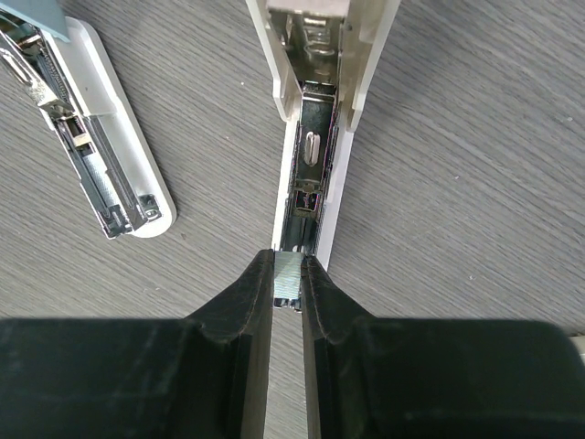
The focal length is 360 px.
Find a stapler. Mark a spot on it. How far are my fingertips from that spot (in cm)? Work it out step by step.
Where the fingertips would meet: at (287, 262), depth: about 14.9 cm
Stapler: at (53, 54), depth: about 14.0 cm
Ahead = object depth - fingertip depth = 14.0 - 14.9 = -0.9 cm
Right of the fingertips: about -9.2 cm
Down from the fingertips: about -8.3 cm
Total distance = sqrt(ahead^2 + right^2 + down^2) = sqrt((-0.9)^2 + (-9.2)^2 + (-8.3)^2) = 12.4 cm
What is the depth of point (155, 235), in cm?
18.5
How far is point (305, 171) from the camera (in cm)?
13.7
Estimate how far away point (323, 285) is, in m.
0.106
